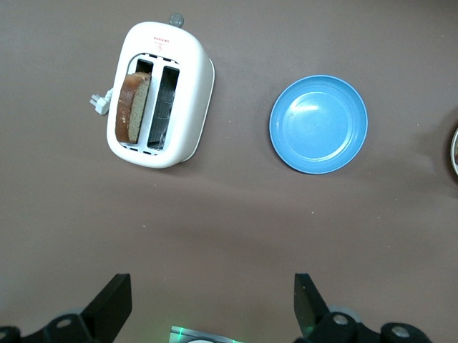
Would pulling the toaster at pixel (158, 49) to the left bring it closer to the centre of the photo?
no
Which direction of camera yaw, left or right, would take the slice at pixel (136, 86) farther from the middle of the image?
right
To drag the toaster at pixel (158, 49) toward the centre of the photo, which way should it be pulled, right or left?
right
